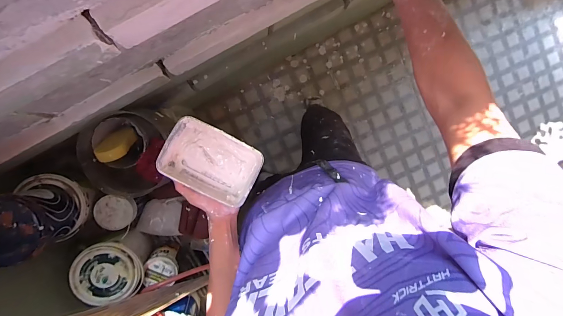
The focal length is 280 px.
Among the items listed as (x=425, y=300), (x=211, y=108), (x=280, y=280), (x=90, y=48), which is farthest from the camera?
(x=211, y=108)

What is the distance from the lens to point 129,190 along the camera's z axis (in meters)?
0.865

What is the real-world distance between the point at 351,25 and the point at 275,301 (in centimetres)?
150.3

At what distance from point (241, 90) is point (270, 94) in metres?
0.156

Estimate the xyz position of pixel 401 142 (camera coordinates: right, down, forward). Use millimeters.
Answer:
(677, -90, 1583)

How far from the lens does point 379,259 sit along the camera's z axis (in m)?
0.297

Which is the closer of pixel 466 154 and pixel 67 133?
pixel 466 154

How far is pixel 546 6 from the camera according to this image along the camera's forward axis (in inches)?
63.29

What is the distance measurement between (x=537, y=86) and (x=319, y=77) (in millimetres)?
1300

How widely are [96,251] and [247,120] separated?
0.914 meters

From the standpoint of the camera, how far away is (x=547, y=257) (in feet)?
0.843

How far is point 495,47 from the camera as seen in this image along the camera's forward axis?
1.591 metres

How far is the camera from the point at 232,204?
512 mm

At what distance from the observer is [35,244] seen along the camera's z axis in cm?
58.9

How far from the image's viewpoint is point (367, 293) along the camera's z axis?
10.36 inches

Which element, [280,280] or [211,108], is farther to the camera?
[211,108]

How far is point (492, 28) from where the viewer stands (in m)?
1.593

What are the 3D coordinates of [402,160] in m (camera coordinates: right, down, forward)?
(0.689, 0.012, 1.600)

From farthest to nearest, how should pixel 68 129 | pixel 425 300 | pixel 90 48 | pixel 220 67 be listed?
pixel 220 67 → pixel 68 129 → pixel 90 48 → pixel 425 300

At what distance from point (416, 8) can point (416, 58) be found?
0.066m

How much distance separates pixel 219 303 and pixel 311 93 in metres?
1.222

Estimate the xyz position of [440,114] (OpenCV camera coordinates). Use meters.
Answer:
(0.222, -0.060, 0.392)

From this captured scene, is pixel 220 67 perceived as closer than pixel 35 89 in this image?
No
